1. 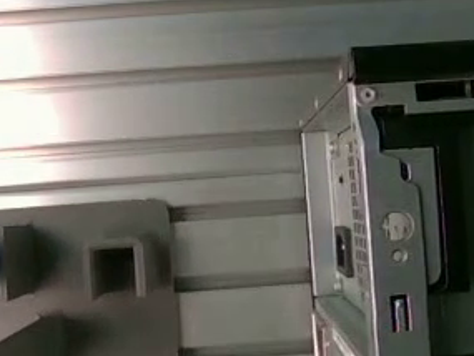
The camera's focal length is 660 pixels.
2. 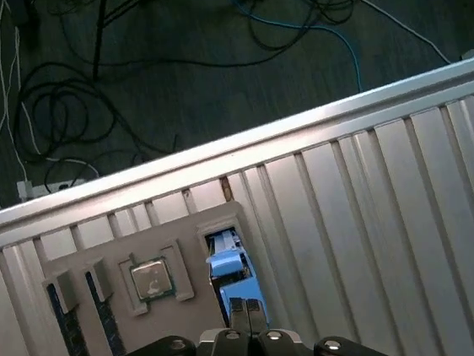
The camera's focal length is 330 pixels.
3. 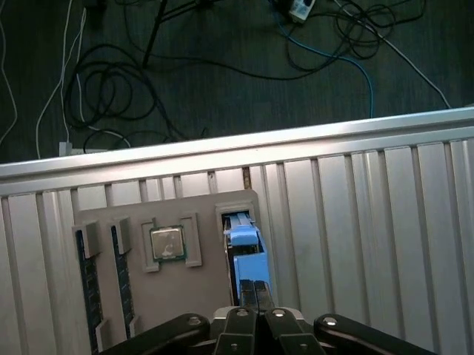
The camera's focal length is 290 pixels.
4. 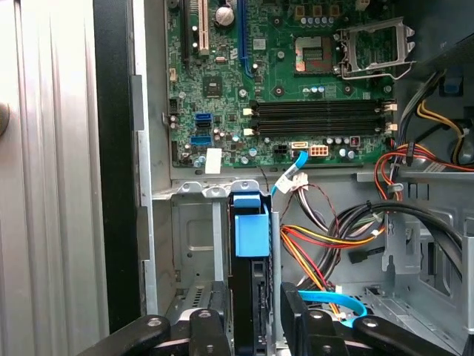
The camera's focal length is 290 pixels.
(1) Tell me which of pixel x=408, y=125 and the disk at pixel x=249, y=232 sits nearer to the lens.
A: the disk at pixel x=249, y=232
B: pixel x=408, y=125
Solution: A
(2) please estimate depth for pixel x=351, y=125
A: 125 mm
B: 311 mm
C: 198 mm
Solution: B
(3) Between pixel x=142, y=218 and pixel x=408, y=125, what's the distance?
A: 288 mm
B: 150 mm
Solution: A
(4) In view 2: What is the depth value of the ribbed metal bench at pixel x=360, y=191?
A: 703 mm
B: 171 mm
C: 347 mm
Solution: C
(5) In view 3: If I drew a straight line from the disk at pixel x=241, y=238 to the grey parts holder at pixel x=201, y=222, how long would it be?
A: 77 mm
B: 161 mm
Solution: B
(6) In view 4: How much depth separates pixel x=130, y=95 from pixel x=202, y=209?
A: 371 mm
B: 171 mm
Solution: B
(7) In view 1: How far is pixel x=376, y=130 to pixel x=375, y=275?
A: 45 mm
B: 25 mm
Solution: A
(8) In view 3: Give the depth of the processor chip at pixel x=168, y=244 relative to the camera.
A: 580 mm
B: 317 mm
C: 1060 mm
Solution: B
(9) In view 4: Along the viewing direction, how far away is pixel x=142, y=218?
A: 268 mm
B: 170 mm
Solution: B
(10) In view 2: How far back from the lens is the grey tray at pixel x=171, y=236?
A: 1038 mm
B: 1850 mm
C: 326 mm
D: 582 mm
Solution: C
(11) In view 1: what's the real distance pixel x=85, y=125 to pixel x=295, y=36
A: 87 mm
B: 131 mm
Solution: B
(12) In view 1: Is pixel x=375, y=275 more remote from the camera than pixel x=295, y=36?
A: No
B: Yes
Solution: A
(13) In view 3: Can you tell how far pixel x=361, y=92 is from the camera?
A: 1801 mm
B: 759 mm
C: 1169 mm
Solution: C
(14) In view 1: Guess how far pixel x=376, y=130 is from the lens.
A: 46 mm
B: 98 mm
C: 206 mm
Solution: C
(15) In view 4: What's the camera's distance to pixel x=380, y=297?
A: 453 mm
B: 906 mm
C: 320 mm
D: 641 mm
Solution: C
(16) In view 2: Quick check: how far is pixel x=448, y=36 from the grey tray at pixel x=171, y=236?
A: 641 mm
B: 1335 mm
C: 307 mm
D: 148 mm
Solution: B
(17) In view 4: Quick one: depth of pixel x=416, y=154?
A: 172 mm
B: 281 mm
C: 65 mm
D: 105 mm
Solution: B
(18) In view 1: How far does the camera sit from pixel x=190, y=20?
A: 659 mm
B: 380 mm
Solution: B
